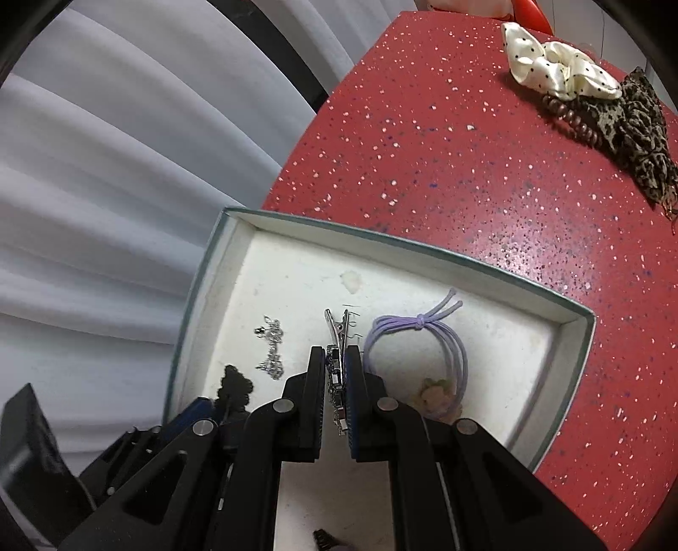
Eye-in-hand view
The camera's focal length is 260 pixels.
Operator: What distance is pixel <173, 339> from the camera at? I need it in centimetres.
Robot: Around 37.0 centimetres.
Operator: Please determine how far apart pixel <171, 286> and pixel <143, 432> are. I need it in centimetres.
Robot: Around 24.7 centimetres.
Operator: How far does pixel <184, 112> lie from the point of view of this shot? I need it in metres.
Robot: Around 0.213 metres.
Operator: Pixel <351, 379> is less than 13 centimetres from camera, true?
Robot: Yes.
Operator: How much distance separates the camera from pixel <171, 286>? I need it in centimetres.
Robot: Around 33.3 centimetres.
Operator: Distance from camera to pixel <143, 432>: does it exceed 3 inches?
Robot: Yes.
